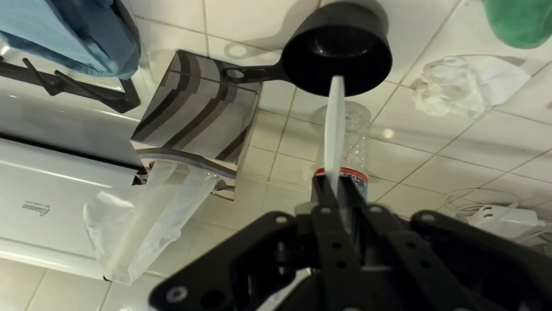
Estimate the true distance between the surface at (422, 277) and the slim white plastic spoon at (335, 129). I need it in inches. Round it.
4 in
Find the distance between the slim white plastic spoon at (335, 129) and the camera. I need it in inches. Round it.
7 in
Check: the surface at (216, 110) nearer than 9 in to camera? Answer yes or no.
no
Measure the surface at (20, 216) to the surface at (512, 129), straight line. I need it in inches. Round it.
27 in
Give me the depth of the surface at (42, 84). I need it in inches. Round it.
19 in
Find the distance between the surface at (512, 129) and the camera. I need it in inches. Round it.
15 in
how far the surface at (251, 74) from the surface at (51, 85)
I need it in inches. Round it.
14 in
